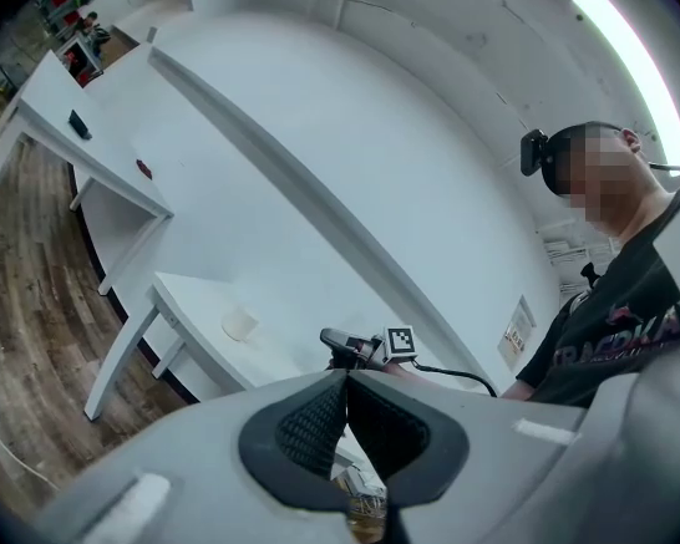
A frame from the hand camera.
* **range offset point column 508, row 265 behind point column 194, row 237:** 11.6 inches
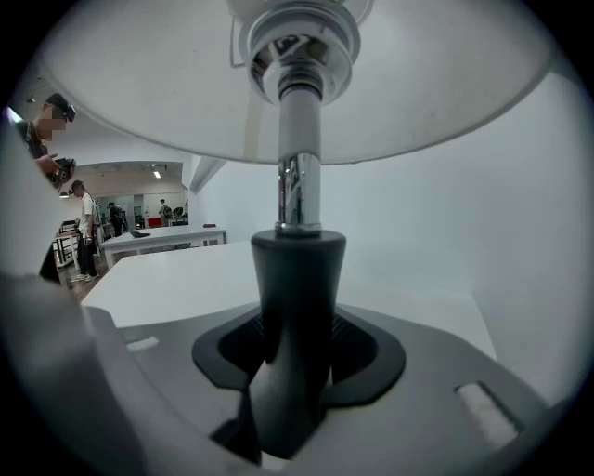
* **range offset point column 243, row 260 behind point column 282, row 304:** 12.6 inches
